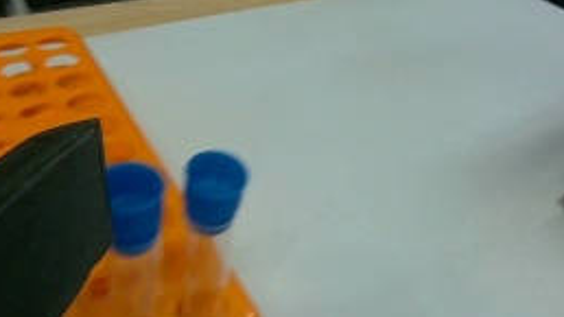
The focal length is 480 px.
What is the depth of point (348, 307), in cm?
22.7
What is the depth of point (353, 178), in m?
0.300
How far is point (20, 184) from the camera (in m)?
0.063
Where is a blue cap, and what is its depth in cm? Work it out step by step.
Position in the image: (215, 171)
Edges: (216, 151), (216, 232)
Apparent size = 232 - 151 = 81 px
Physical size ≈ 2.2 cm
Depth = focal length · physical size / apparent size = 480 · 2.2 / 81 = 13.0 cm
